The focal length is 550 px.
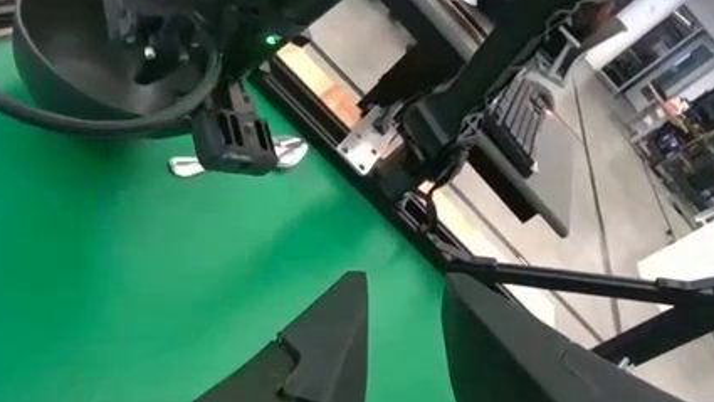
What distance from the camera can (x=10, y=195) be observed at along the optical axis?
15.30 inches

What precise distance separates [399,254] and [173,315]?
310mm

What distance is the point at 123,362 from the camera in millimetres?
370

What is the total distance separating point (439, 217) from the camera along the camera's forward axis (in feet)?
2.307

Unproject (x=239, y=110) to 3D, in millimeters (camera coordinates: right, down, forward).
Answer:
(-80, -62, 373)

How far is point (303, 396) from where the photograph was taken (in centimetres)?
6.0

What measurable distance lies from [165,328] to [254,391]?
376 mm

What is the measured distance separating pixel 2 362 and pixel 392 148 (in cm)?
46.8

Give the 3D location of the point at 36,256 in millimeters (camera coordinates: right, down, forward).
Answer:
(-222, 38, 375)

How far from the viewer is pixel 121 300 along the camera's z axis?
0.395 meters

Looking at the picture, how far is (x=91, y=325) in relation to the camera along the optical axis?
37.0 cm

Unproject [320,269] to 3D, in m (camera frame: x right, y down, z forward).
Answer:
(-0.037, 0.070, 0.553)

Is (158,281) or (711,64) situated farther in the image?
(711,64)

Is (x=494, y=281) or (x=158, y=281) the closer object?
(x=158, y=281)

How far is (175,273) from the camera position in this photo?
1.442 feet

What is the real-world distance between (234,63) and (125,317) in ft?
0.648

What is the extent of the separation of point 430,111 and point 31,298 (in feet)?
1.363

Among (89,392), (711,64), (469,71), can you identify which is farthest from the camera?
(711,64)

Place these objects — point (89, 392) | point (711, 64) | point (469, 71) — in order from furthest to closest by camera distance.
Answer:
point (711, 64)
point (469, 71)
point (89, 392)

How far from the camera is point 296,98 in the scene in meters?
0.695

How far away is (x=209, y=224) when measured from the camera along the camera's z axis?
0.496 meters

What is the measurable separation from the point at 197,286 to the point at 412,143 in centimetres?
29.9

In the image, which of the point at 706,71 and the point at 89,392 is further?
the point at 706,71
